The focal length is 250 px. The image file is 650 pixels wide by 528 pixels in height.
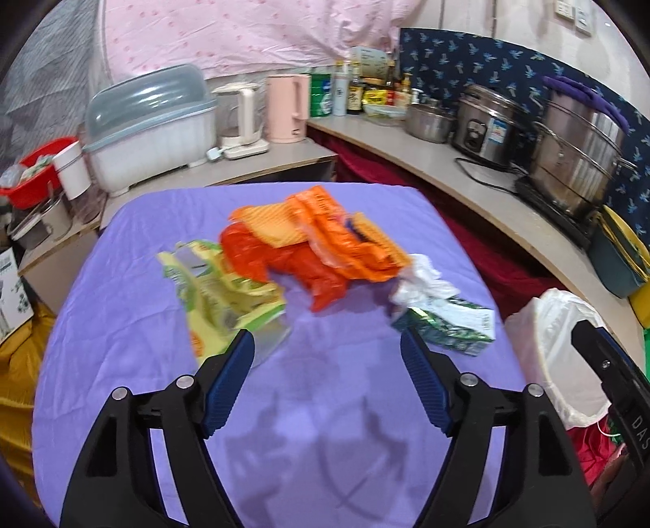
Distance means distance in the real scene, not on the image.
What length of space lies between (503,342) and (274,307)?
0.985ft

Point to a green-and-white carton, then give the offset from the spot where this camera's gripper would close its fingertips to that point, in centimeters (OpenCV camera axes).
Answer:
(450, 325), offset (13.7, 3.3, 11.4)

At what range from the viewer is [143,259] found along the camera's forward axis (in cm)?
30.8

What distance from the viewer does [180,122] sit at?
18.96 inches

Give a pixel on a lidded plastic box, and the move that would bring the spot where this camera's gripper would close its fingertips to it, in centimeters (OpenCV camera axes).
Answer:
(150, 126), offset (-43.2, -37.2, 30.3)

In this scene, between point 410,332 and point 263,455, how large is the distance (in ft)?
0.574

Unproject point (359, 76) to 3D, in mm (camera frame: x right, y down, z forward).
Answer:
(153, -854, 899)

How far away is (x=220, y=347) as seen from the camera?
16.5 centimetres

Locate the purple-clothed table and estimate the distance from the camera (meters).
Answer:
(122,333), 0.221 meters

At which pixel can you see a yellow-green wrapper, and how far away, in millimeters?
[219,293], 215 millimeters

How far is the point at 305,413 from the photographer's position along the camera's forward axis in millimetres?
199

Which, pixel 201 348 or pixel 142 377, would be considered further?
pixel 142 377

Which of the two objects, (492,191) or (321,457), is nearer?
(321,457)

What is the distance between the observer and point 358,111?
3.021 feet

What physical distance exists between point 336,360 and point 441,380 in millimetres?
181

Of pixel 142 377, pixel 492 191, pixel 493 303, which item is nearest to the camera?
pixel 142 377

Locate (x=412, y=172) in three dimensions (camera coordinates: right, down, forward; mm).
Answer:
(212, -223, 557)

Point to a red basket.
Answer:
(36, 171)

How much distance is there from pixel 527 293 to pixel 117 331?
0.752 m

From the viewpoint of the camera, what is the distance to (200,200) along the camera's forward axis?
1.392 feet

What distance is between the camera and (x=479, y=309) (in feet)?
0.831

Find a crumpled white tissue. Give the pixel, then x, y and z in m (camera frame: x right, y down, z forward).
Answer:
(422,280), at (0.103, 0.018, 0.253)

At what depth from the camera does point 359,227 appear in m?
0.230
